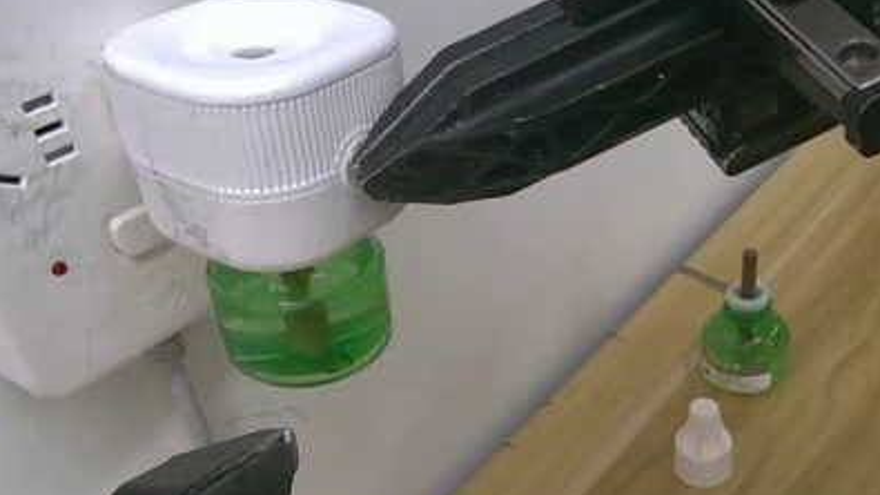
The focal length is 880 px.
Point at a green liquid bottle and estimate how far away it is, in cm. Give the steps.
Pixel: (747, 335)
Opposite edges: (707, 323), (785, 323)
Apparent size = 785 - 707 = 78 px
True size ≈ 3.8 cm
Depth = focal length × true size / apparent size = 880 × 3.8 / 78 = 42.9 cm
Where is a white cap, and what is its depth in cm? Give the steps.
Pixel: (702, 442)
Opposite edges: (704, 400), (704, 487)
Apparent size = 487 - 400 = 87 px
True size ≈ 4.1 cm
Depth = focal length × true size / apparent size = 880 × 4.1 / 87 = 41.5 cm
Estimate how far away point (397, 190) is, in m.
0.17
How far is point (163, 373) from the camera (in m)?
0.27
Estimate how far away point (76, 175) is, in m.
0.20
